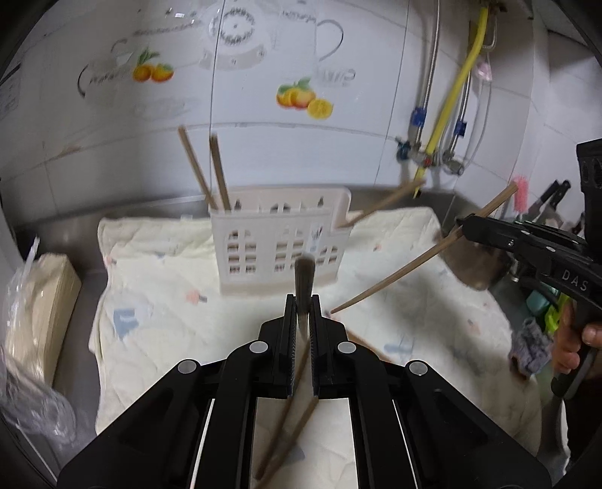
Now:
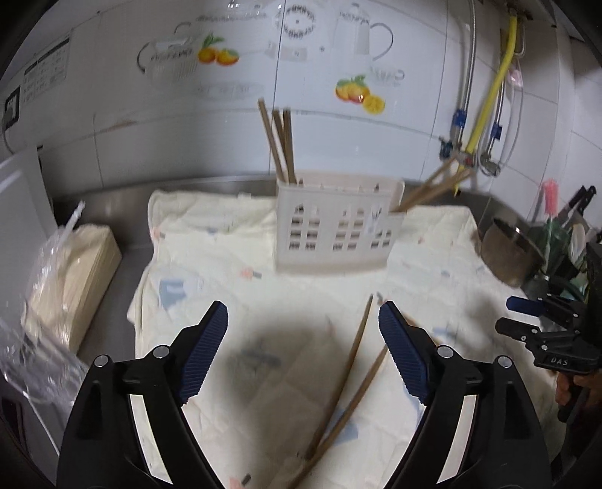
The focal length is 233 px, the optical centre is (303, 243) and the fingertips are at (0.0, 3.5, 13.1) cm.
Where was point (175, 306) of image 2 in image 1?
[129, 335]
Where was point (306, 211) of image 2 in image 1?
[241, 236]
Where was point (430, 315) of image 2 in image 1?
[382, 331]
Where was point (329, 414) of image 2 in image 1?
[275, 437]
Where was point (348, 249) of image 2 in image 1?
[290, 269]
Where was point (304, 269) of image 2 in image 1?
[248, 290]
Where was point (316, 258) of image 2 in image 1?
[259, 279]
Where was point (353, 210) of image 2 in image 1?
[291, 231]
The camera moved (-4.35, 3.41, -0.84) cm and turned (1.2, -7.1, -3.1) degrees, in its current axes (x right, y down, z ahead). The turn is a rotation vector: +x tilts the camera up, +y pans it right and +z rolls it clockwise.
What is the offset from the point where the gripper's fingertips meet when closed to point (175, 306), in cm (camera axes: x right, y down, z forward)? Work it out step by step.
In image 1: (129, 335)
Lens distortion: too large to triangulate
Depth by eye ≈ 26.2 cm
Right of the camera ≈ -16.6 cm
Down from the camera ≈ 8.2 cm
Offset = (right, down, depth) - fingertips = (-16.6, 8.2, 26.2) - (0.0, 3.5, 13.1) = (-16.6, 4.7, 13.1) cm
If I closed now, would that point be between the fingertips? no
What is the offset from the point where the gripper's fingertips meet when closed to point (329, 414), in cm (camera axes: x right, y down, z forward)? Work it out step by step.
In image 1: (275, 437)
Lens distortion: too large to triangulate
Depth by eye ≈ 18.4 cm
Right of the camera ≈ 2.6 cm
Down from the camera ≈ 17.0 cm
Offset = (right, down, depth) - fingertips = (2.6, 17.0, 18.4) - (0.0, 3.5, 13.1) = (2.6, 13.5, 5.3) cm
If I closed now, would that point be between the fingertips? no
